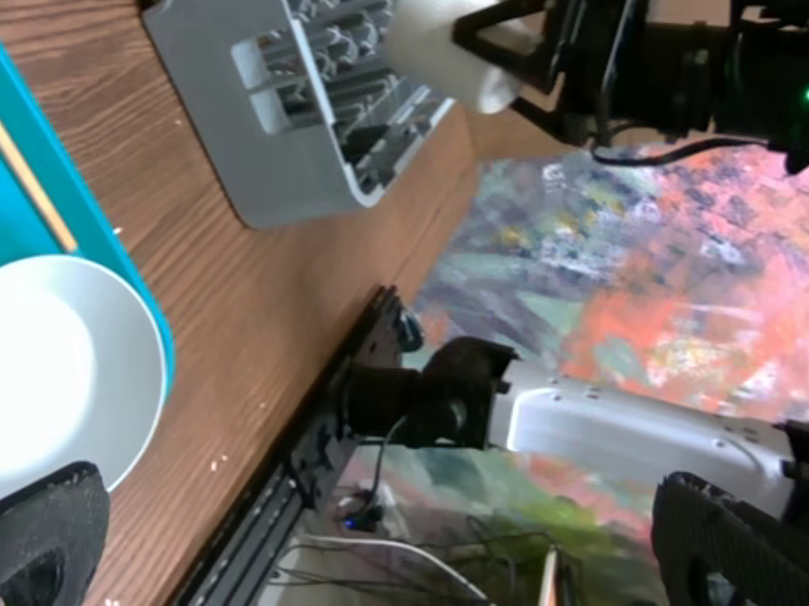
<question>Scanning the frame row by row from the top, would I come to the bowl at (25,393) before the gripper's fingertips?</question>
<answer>Yes.</answer>
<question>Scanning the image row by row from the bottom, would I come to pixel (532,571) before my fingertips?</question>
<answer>Yes.</answer>
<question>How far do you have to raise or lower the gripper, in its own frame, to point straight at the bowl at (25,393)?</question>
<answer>Down by 10.3cm.</answer>
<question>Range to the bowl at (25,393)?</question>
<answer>Roughly 29.0cm.</answer>
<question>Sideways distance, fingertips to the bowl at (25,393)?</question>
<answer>Left by 18.2cm.</answer>
